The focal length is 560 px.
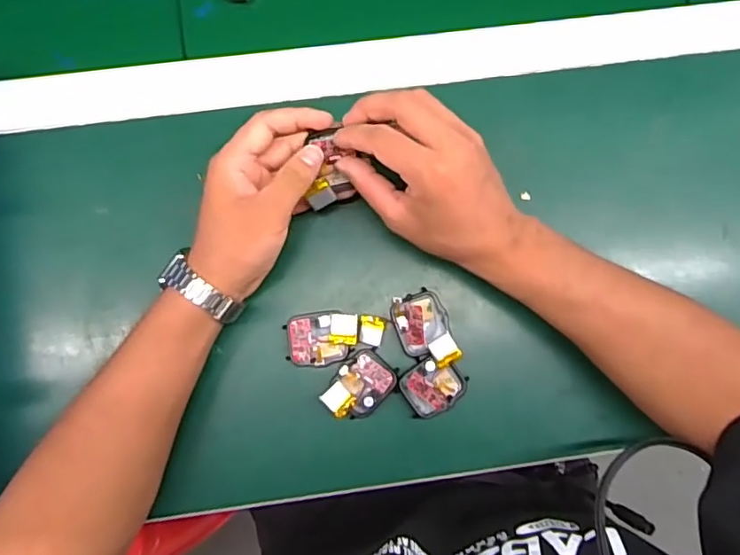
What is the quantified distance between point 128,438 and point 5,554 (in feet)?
0.289

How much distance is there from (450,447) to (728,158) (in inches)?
12.32

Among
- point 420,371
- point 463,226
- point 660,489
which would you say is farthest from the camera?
point 660,489

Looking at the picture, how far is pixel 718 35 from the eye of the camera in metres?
0.433

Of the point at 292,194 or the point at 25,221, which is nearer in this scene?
the point at 292,194

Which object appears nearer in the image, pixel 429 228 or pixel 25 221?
pixel 429 228

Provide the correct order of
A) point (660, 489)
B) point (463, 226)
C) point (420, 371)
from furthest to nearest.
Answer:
point (660, 489) > point (420, 371) > point (463, 226)

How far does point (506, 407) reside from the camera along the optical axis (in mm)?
416

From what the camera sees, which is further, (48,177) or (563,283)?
(48,177)

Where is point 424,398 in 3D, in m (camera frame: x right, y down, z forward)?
(0.040, 0.087, 0.403)

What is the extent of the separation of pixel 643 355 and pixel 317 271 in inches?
9.16

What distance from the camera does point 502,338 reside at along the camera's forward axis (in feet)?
1.365

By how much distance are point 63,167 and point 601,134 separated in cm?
40.7

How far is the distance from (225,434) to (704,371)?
0.322m

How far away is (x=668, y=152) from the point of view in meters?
0.430

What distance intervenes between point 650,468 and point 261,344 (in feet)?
1.391

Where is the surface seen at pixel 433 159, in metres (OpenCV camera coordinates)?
(0.038, -0.070, 0.330)

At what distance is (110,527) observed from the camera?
362mm

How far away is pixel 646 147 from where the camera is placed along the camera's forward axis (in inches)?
16.95

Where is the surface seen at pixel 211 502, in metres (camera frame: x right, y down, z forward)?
(-0.111, 0.158, 0.401)

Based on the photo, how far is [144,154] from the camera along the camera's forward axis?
430mm

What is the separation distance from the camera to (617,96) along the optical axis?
42.8cm

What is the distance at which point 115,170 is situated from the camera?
0.428m
